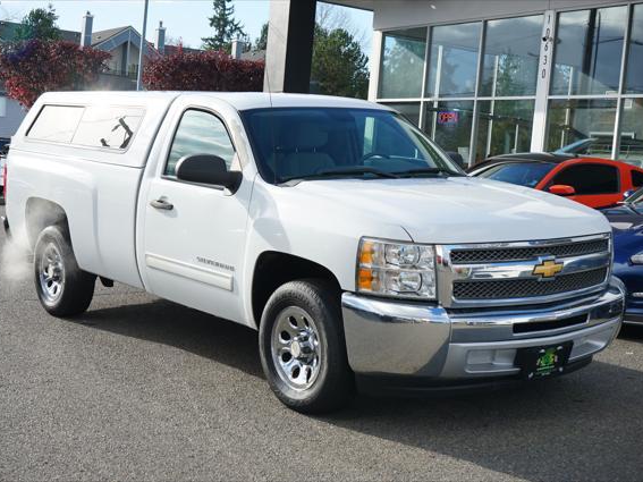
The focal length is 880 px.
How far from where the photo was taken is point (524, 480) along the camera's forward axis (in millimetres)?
4334

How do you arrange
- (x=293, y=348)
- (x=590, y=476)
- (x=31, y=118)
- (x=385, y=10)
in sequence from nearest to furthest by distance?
(x=590, y=476)
(x=293, y=348)
(x=31, y=118)
(x=385, y=10)

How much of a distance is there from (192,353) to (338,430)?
198cm

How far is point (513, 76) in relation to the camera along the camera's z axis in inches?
760

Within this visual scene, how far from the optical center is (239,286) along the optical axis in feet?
18.4

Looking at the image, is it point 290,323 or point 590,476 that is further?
point 290,323

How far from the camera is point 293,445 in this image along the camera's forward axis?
4.73m

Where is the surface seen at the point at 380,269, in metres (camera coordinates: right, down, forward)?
(0.32, 0.15, 4.74)

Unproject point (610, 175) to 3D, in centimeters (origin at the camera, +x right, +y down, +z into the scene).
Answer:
(384, -87, 1168)

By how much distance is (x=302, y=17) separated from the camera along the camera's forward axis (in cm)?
2026

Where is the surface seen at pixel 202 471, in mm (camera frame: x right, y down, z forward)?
(-586, 1132, 4301)

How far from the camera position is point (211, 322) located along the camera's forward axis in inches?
307

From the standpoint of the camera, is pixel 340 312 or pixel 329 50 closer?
pixel 340 312

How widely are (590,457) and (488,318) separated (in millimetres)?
905

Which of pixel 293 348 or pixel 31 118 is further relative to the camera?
pixel 31 118

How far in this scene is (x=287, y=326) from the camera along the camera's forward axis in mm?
5341

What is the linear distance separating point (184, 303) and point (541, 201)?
8.39 feet

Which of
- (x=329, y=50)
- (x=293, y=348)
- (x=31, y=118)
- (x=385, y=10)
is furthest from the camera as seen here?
(x=329, y=50)

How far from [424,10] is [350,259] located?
692 inches

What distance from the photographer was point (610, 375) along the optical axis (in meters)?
6.39

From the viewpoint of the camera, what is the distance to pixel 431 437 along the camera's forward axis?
16.3ft

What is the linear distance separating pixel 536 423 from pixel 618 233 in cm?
322

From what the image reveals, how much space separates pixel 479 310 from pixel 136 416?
2.07 meters
